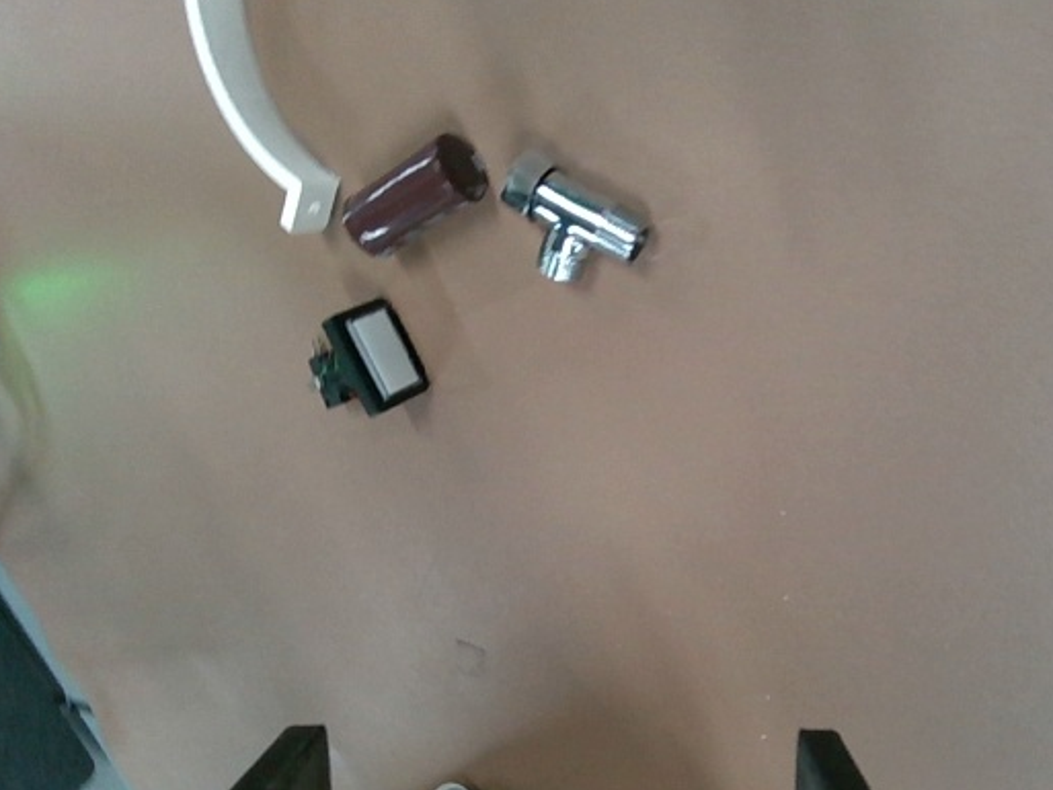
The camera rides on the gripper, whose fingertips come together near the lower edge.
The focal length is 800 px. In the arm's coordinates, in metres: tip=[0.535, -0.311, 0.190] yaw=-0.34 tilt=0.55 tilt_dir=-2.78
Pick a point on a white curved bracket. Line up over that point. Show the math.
White curved bracket: at (269, 136)
Going straight down, the gripper lands at: (787, 439)
Error right in the image ≈ -0.242 m
Error up in the image ≈ 0.117 m
Image right, in the arm's axes = (cos(yaw), sin(yaw)) = (cos(-0.34), sin(-0.34)) = (0.943, -0.333)
Image up, in the arm's axes = (-sin(yaw), cos(yaw)) = (0.333, 0.943)
Move = error right · image right + error up · image up = -0.242 · (0.943, -0.333) + 0.117 · (0.333, 0.943) = (-0.189, 0.191) m
New position = tip + move = (0.535, -0.311) + (-0.189, 0.191) = (0.346, -0.120) m
Distance to move = √((-0.189)² + 0.191²) = 0.269 m
Already lined up (within 0.02 m)? 0.269 ≥ 0.02, so no
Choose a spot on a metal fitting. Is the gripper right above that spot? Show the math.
Metal fitting: at (586, 222)
Going straight down, the gripper lands at: (787, 439)
Error right in the image ≈ -0.079 m
Error up in the image ≈ 0.085 m
Image right, in the arm's axes = (cos(yaw), sin(yaw)) = (cos(-0.34), sin(-0.34)) = (0.943, -0.333)
Image up, in the arm's axes = (-sin(yaw), cos(yaw)) = (0.333, 0.943)
Move = error right · image right + error up · image up = -0.079 · (0.943, -0.333) + 0.085 · (0.333, 0.943) = (-0.046, 0.106) m
New position = tip + move = (0.535, -0.311) + (-0.046, 0.106) = (0.489, -0.205) m
Distance to move = √((-0.046)² + 0.106²) = 0.116 m
Lined up (within 0.02 m)? 0.116 ≥ 0.02, so no
